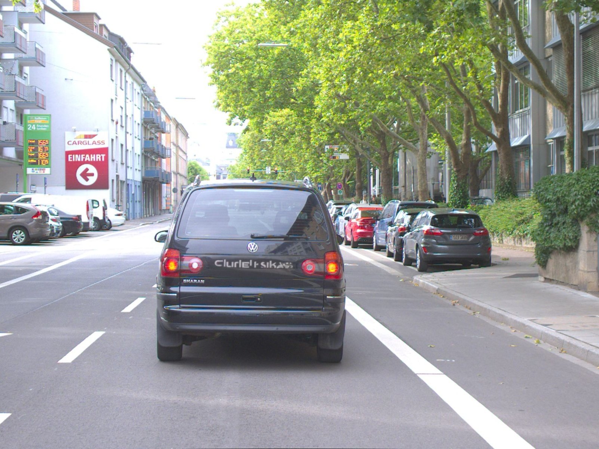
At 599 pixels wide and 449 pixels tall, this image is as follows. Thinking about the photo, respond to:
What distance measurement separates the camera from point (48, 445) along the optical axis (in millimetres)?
7844

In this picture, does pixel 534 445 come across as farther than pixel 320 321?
No

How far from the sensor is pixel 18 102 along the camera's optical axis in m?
77.9

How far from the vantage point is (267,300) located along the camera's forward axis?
35.4ft

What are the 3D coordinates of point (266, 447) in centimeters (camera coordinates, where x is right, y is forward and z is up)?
(-20, 791, -137)

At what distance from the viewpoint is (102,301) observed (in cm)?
1998

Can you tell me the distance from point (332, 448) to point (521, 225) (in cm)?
3159

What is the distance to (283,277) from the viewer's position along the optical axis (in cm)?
1089

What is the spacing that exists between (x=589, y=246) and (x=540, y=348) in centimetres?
630

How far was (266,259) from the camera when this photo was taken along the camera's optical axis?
35.3 ft

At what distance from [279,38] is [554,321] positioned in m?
49.6

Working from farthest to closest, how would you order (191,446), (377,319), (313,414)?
(377,319) → (313,414) → (191,446)

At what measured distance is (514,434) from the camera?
8441mm

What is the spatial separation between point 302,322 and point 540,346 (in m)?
4.10

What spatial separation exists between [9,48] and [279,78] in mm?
19511

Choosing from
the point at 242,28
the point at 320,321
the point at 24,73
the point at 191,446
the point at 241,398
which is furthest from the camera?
the point at 24,73

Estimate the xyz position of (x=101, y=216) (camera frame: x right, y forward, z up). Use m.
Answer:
(-9.27, 60.01, 0.38)

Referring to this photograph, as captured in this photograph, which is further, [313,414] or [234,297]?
[234,297]

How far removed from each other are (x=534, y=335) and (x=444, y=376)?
167 inches

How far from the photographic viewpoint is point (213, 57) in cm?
6457

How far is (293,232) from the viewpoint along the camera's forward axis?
434 inches

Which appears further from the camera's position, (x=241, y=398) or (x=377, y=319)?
(x=377, y=319)

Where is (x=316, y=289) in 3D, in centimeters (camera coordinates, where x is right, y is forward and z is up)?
(15, 1100, -55)
